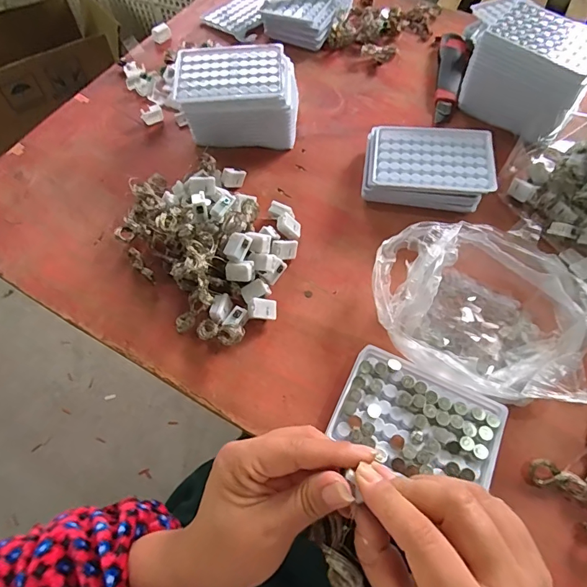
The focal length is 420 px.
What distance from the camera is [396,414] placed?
1.168ft

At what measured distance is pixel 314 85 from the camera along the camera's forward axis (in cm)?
60.1

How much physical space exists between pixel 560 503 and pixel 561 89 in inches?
16.72

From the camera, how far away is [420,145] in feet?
1.589

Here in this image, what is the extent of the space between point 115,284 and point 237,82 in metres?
0.271

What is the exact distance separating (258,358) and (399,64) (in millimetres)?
482

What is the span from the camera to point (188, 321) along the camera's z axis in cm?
41.0

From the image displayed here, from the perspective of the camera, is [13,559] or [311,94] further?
[311,94]

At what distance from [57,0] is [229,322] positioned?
49.97 inches

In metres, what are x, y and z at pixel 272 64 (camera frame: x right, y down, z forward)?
(-0.025, -0.273, 0.501)

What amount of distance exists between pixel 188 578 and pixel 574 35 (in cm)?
65.2

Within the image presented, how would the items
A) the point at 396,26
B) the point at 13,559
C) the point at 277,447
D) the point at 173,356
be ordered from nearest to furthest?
1. the point at 277,447
2. the point at 13,559
3. the point at 173,356
4. the point at 396,26

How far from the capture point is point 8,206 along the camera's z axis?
1.636ft

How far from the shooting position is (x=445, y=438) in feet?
1.129

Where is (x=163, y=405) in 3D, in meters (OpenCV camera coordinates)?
(-0.282, 0.243, 0.908)

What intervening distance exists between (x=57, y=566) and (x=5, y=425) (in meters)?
0.772

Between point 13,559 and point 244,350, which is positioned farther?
point 244,350

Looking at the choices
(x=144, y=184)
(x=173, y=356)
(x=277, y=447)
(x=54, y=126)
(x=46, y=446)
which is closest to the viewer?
(x=277, y=447)

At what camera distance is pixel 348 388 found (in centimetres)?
36.5

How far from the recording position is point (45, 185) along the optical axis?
1.675 ft

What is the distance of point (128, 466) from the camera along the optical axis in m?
0.850

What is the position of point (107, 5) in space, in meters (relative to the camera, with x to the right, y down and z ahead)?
(-0.516, -0.799, 1.164)

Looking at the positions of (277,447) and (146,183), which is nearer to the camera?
(277,447)
